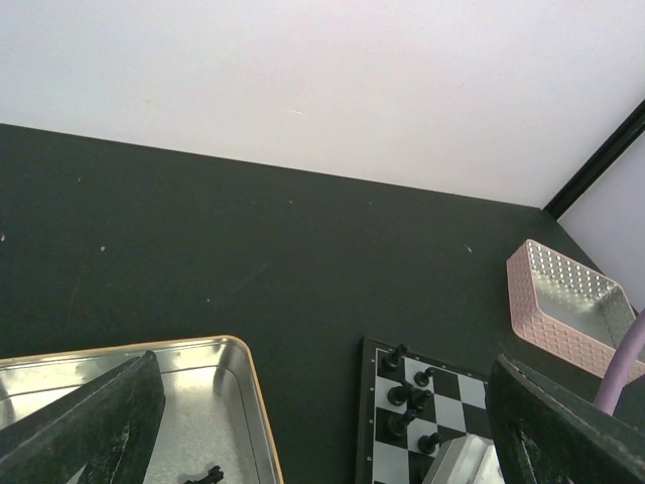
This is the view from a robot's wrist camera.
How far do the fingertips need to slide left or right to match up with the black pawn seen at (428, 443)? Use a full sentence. I need to move sideways to line up with the black pawn seen at (428, 443), and the move is 88 millimeters right.
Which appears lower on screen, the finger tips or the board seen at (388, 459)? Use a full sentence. In the image, the board seen at (388, 459) appears lower than the finger tips.
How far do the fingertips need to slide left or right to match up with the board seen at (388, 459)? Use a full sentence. I need to move sideways to line up with the board seen at (388, 459), and the move is 52 millimeters right.
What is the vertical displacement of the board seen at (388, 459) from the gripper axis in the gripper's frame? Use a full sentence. In the tool frame, the up-or-down offset from the tool line to the board seen at (388, 459) is 235 millimeters down.
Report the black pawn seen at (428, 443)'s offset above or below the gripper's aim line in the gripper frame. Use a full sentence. Viewed through the wrist-mounted camera, the black pawn seen at (428, 443) is displaced vertically from the gripper's boresight by 233 millimeters down.
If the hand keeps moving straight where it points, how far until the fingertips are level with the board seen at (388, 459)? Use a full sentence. The fingertips would draw level with the board seen at (388, 459) after a forward move of 149 millimeters.
